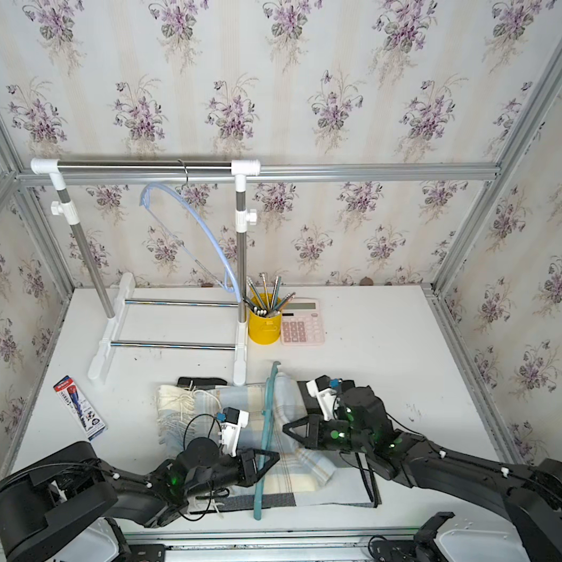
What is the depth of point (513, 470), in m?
0.49
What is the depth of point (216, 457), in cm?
65.6
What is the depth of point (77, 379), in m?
1.00
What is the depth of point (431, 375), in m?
1.05
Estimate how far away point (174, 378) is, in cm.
100.9
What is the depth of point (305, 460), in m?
0.78
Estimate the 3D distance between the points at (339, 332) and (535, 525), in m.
0.72
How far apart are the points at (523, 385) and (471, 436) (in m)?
0.18
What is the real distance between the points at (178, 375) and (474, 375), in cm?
81.7
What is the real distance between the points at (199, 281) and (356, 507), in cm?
78.0
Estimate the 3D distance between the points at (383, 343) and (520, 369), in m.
0.32
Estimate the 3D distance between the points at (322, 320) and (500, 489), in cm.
69.8
